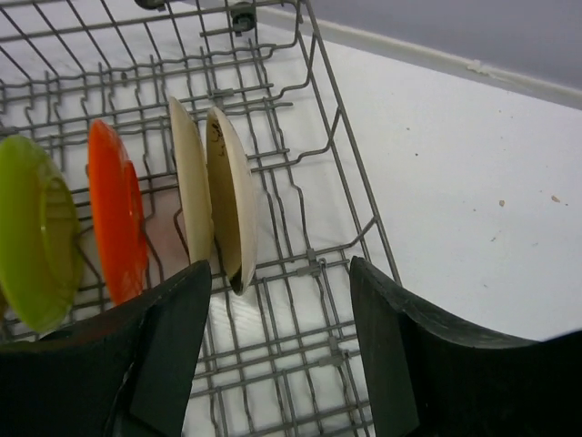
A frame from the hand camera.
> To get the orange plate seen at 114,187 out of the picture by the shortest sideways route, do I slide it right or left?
left
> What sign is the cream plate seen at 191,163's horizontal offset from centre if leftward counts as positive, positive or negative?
positive
